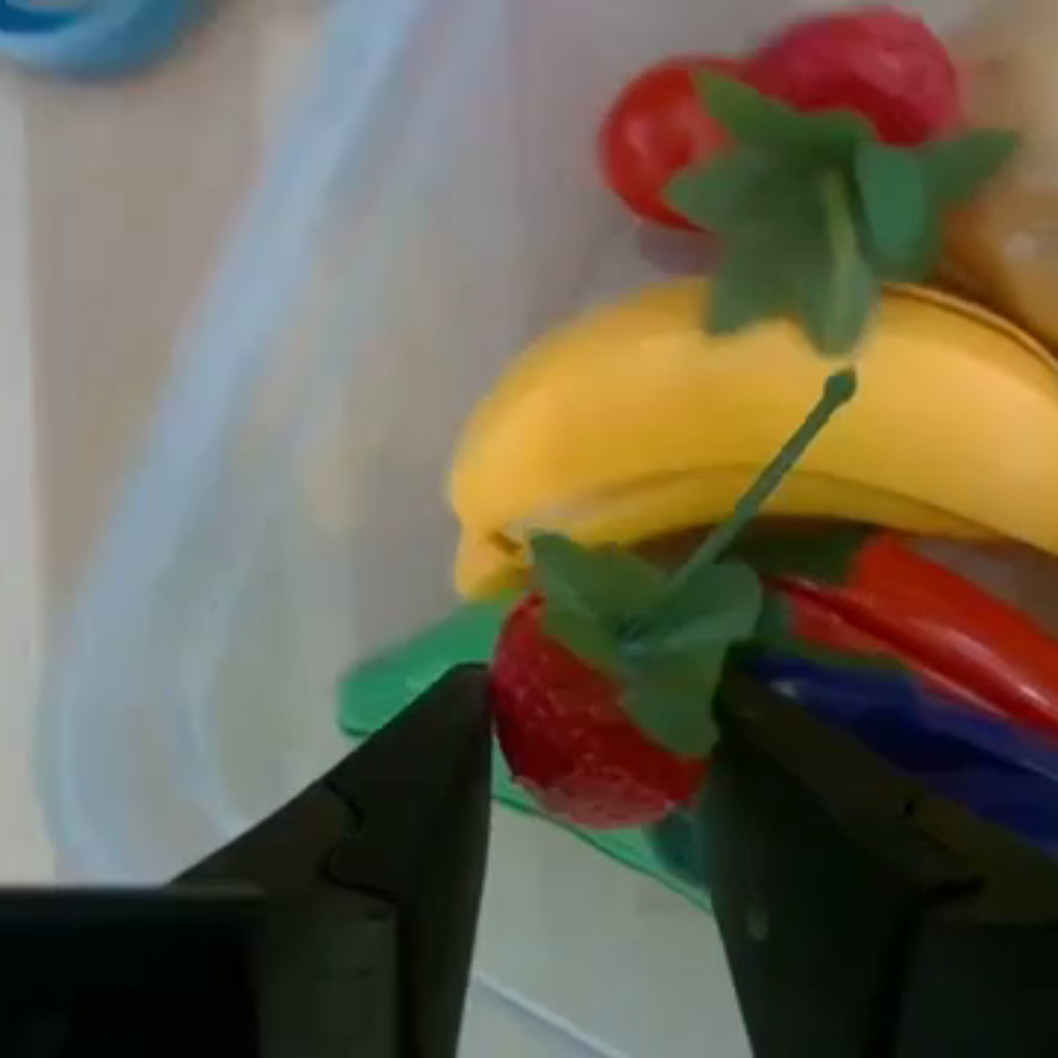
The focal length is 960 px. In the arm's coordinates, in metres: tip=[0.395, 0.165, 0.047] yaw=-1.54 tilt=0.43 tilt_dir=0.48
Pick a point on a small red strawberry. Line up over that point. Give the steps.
Small red strawberry: at (589, 721)
Where the gripper would land: (596, 705)
Error right in the image ≈ 0.002 m
Error up in the image ≈ 0.001 m
Image right, in the arm's axes = (cos(yaw), sin(yaw)) = (cos(-1.54), sin(-1.54)) = (0.031, -1.000)
Image up, in the arm's axes = (-sin(yaw), cos(yaw)) = (1.000, 0.031)
Move = error right · image right + error up · image up = 0.002 · (0.031, -1.000) + 0.001 · (1.000, 0.031) = (0.001, -0.002) m
Goal = tip + move = (0.395, 0.165) + (0.001, -0.002) = (0.396, 0.163) m
Distance to move = √(0.001² + (-0.002)²) = 0.002 m
Lined up before moving (within 0.02 m)? 0.002 < 0.02, so yes
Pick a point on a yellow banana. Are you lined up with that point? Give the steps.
Yellow banana: at (794, 415)
Where the gripper would land: (596, 705)
Error right in the image ≈ 0.024 m
Error up in the image ≈ 0.034 m
Image right, in the arm's axes = (cos(yaw), sin(yaw)) = (cos(-1.54), sin(-1.54)) = (0.031, -1.000)
Image up, in the arm's axes = (-sin(yaw), cos(yaw)) = (1.000, 0.031)
Move = error right · image right + error up · image up = 0.024 · (0.031, -1.000) + 0.034 · (1.000, 0.031) = (0.035, -0.023) m
Goal = tip + move = (0.395, 0.165) + (0.035, -0.023) = (0.430, 0.142) m
Distance to move = √(0.035² + (-0.023)²) = 0.042 m
Lined up (within 0.02 m)? 0.042 ≥ 0.02, so no
